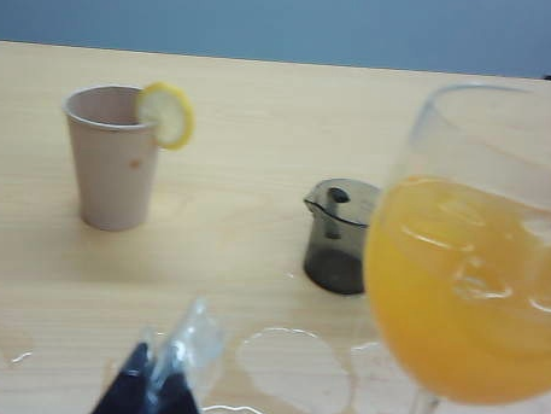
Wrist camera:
<question>How deep is the lemon slice relative to the fingertips, in the gripper's pointing direction? Tell me briefly.</question>
<answer>The approach depth from the fingertips to the lemon slice is about 10.8 in.</answer>
<question>Are the gripper and the lemon slice aligned to within 1 in?</question>
<answer>No</answer>
